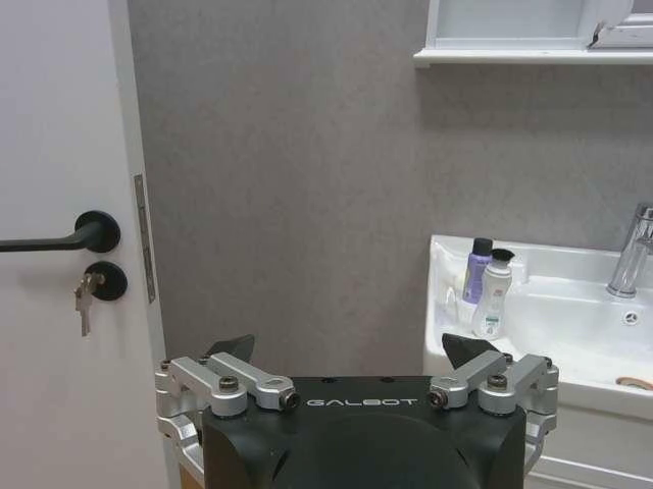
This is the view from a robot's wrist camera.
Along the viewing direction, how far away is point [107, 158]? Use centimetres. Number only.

45.8

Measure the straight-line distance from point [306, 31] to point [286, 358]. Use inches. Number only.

34.1

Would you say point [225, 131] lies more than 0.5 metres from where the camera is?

Yes.

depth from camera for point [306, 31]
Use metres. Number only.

0.887

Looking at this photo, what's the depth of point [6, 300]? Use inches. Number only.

20.5

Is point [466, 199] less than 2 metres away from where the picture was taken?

Yes.

